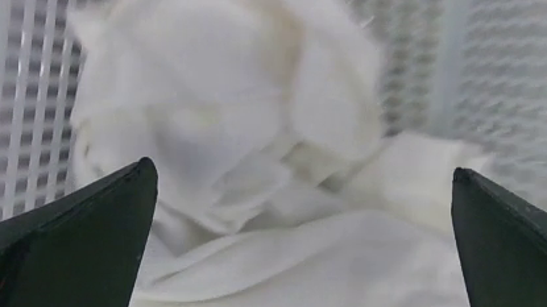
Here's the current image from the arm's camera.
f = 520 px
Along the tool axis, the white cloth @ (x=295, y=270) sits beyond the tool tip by 1.9 cm.
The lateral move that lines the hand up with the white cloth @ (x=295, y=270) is 0.7 cm left.
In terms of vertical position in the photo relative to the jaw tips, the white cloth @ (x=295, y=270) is further down.
